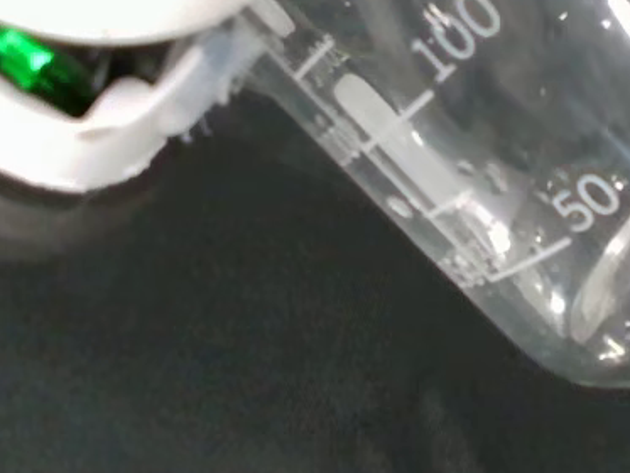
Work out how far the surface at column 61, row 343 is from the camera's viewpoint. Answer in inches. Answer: About 10.2 inches
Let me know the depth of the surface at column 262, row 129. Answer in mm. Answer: About 262 millimetres
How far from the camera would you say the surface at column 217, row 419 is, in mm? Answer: About 251 millimetres
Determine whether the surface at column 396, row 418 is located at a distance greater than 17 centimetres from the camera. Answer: Yes
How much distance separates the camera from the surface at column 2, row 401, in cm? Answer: About 26.0 centimetres
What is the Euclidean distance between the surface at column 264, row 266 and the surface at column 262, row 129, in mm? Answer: About 35 millimetres
